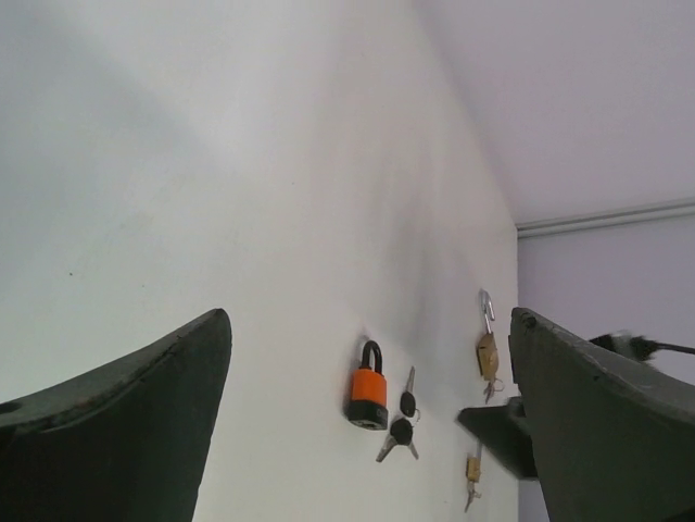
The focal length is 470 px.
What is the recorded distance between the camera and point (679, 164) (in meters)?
0.81

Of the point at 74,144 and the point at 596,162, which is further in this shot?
the point at 596,162

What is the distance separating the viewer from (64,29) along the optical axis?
0.22 m

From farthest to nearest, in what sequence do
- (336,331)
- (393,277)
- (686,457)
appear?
(393,277)
(336,331)
(686,457)

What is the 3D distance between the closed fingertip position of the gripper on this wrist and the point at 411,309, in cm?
36.1

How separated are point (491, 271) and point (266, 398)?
59.1cm

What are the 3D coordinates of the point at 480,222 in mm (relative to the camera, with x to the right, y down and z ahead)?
(225, -65, 777)

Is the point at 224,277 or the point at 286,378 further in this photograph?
the point at 286,378

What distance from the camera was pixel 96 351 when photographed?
0.22 m

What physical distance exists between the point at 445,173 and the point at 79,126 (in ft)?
1.67

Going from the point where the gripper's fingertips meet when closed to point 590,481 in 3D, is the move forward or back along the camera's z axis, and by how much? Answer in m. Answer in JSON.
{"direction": "back", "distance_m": 0.058}

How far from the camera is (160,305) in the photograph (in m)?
0.25

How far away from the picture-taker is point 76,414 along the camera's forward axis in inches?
2.94

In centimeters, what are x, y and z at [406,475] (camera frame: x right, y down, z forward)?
(5.8, 21.0, 45.3)

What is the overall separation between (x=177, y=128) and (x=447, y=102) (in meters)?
0.53

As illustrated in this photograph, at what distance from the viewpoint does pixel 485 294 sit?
749mm

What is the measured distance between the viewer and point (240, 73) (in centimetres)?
31.8

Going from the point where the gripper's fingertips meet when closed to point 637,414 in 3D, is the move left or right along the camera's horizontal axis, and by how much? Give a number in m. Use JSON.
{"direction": "right", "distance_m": 0.040}

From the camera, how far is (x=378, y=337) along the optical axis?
43.7cm

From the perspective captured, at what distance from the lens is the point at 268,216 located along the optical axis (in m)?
0.33

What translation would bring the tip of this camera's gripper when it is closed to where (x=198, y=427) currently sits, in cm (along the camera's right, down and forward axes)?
(-4.6, 2.5, -2.7)

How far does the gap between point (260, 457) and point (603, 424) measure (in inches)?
9.77

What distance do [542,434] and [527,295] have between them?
3.120 feet

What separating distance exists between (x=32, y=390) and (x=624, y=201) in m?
1.03

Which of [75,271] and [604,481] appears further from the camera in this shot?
[75,271]

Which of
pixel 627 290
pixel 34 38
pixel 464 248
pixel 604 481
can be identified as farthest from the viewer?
pixel 627 290

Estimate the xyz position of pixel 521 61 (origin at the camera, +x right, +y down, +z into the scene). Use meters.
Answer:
(0.262, -0.299, 0.683)
